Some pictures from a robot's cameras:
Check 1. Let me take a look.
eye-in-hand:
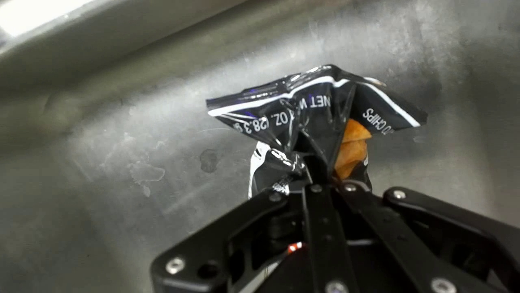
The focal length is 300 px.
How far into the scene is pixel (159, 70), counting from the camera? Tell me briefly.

About 26.3 centimetres.

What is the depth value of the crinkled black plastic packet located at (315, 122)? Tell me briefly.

Roughly 13.7 centimetres from the viewpoint.

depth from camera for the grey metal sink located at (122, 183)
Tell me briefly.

I'd estimate 29.7 centimetres.

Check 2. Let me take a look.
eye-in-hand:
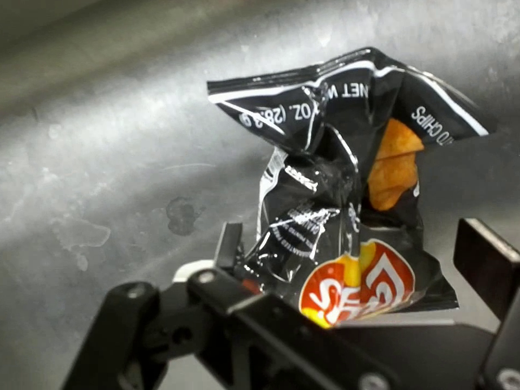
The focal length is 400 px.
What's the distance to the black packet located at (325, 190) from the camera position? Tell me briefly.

Somewhere near 17.5 centimetres.

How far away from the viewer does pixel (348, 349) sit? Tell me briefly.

Roughly 7.7 centimetres from the viewpoint.

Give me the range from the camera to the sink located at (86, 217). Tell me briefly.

Roughly 24.2 centimetres.

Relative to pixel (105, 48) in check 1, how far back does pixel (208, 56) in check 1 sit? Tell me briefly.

Close to 3.5 centimetres.

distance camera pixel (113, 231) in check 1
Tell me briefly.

About 29.9 centimetres from the camera.

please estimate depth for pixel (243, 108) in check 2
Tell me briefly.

Roughly 15.2 centimetres.

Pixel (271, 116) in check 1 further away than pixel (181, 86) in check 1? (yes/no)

No

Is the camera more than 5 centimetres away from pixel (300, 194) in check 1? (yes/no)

Yes

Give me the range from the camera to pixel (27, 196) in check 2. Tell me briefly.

Somewhere near 24.1 centimetres.

